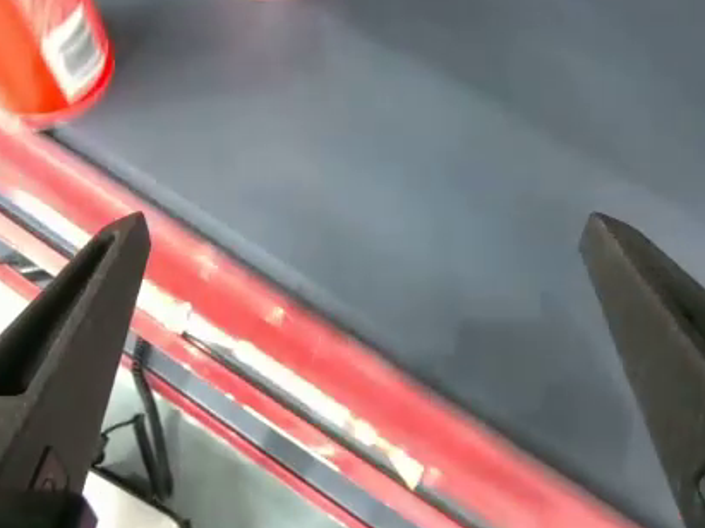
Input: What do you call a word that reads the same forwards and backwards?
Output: It is called a palindrome.
Input: Work out how far the spot at pixel [335, 203] is from the camera's viewpoint.
Output: From where the picture was taken, the spot at pixel [335, 203] is about 24.3 centimeters away.
Input: Based on this photo, what's the distance between the spot at pixel [470, 186] and the can @ [21, 28]?
Output: The Euclidean distance from the spot at pixel [470, 186] to the can @ [21, 28] measures 18.9 centimeters.
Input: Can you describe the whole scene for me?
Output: Two dark gripper fingers reach in from the left and right sides over a dark grey surface with a shiny red edge running diagonally. A red-orange cylindrical object with a white label is in the top left corner. Below the red edge, at the bottom left, there is a lighter area with some black cables.
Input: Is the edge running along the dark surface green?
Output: No, it's red.
Input: Which lies at the greater depth: the spot at pixel [566, 187] or the can @ [21, 28]?
Output: From the camera's viewpoint, the farther of the spot at pixel [566, 187] and the can @ [21, 28] is the spot at pixel [566, 187].
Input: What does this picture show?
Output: It shows a close view between two dark gripper fingers of a grey surface with a red border and part of a red-orange container in the corner.
